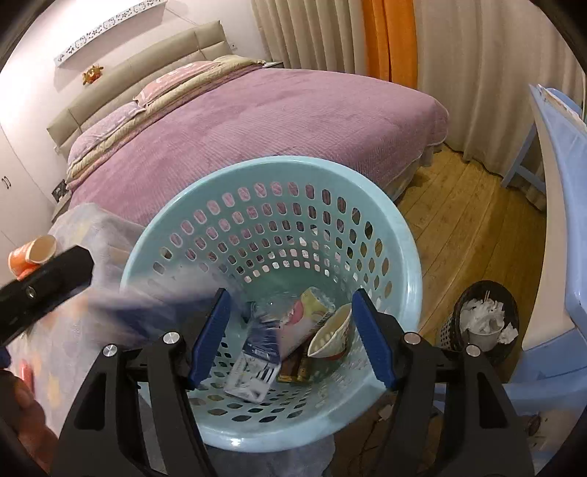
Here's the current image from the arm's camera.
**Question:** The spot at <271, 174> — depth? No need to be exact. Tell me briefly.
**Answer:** 24 cm.

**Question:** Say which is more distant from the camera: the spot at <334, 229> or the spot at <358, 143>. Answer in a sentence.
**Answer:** The spot at <358, 143> is further away.

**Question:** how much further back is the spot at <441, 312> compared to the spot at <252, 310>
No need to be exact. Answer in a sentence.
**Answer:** I'd say 34 cm.

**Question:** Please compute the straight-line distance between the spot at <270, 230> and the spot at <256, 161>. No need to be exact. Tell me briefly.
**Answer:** Estimated: 10 cm.

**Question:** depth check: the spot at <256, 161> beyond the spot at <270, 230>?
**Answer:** No

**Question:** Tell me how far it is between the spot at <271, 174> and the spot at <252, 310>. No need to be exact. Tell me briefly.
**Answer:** About 22 cm.

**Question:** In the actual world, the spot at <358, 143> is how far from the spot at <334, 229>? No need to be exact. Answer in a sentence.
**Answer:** My estimate is 40 cm.

